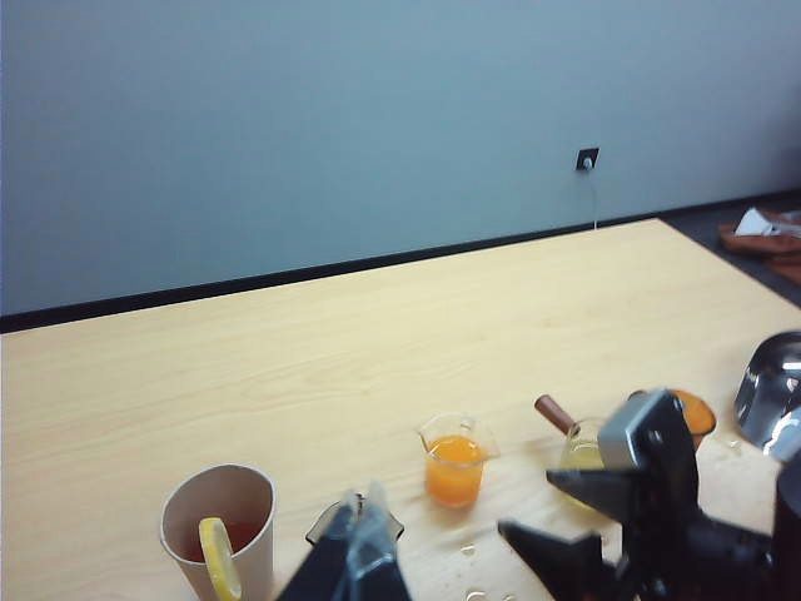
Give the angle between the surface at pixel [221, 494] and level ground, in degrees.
about 81 degrees
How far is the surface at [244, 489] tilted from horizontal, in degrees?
about 80 degrees
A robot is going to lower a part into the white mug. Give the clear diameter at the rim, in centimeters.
about 7.0 centimeters
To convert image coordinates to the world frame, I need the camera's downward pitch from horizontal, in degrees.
about 35 degrees
